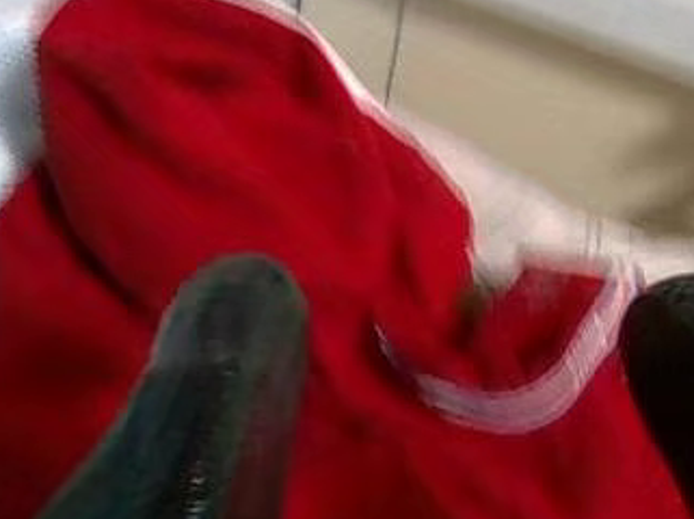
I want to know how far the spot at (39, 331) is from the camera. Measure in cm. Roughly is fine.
19 centimeters
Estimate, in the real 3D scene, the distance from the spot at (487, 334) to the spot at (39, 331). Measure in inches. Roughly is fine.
4 inches
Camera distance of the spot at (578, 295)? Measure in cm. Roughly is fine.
21 centimeters
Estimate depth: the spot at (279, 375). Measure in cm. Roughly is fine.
8 centimeters
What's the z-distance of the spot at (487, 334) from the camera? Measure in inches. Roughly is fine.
8 inches
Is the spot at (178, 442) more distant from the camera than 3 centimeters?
yep
